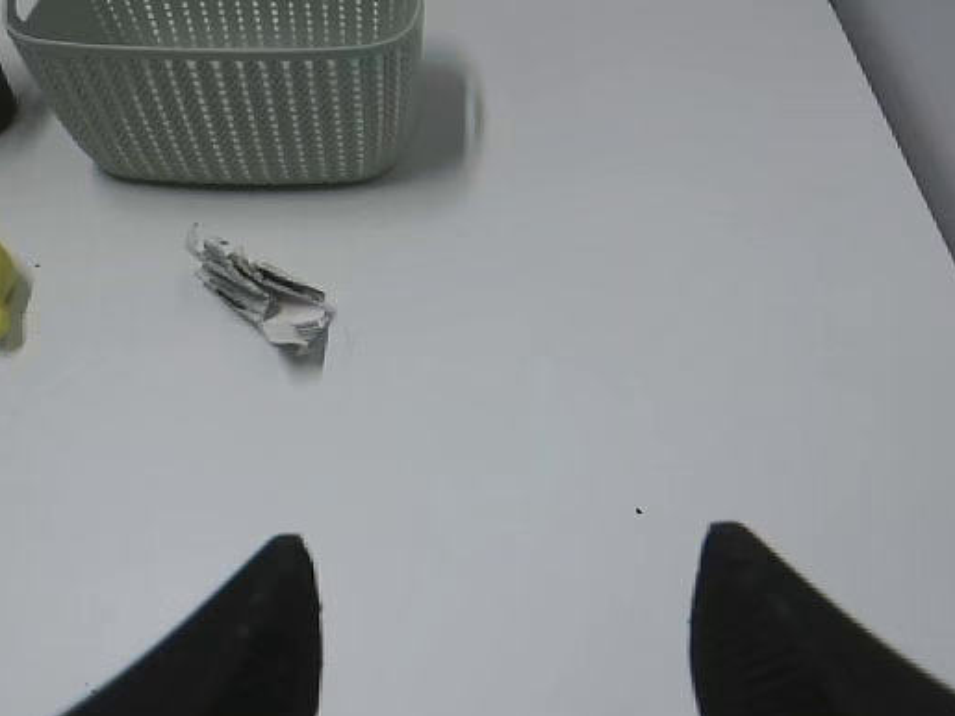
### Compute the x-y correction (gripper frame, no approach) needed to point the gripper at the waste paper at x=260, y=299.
Left: 0.114 m, then down: 0.059 m

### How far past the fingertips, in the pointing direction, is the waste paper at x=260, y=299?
0.325 m

